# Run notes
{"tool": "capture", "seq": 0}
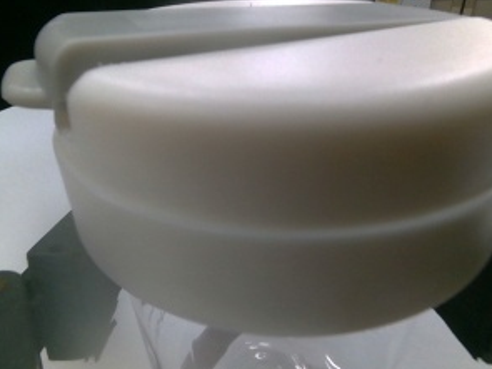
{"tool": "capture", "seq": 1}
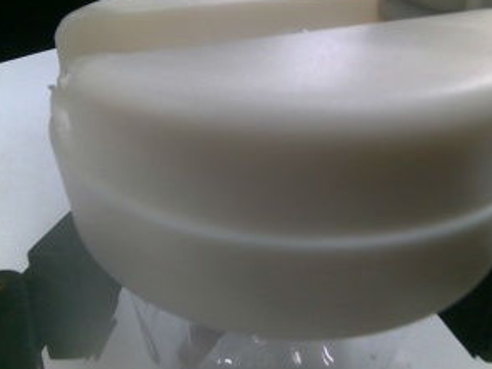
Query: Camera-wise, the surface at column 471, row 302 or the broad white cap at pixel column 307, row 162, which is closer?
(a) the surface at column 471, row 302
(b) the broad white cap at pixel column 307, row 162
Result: b
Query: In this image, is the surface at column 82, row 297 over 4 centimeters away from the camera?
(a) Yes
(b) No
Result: a
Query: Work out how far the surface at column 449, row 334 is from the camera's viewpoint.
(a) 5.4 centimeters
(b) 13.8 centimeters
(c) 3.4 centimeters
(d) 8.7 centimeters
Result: b
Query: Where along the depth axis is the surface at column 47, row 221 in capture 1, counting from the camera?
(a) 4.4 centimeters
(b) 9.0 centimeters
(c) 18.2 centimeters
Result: c
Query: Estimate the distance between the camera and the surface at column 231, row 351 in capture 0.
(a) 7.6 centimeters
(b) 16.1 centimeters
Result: b
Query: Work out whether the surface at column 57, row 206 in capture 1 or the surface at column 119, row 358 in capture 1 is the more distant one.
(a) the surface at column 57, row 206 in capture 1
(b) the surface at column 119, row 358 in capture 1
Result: a
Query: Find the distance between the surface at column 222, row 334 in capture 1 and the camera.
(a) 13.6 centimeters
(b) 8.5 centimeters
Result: a
